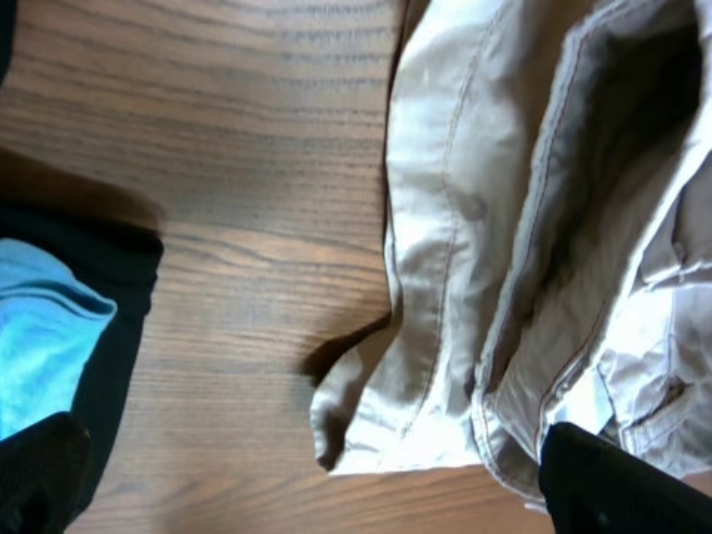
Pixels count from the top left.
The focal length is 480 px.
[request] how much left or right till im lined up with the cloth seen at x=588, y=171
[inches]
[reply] right by 4.5 in
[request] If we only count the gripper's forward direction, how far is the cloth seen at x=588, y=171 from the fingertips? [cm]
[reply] 12.4 cm
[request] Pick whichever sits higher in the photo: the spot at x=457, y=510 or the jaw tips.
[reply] the jaw tips
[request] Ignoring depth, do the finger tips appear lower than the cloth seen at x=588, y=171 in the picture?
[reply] yes
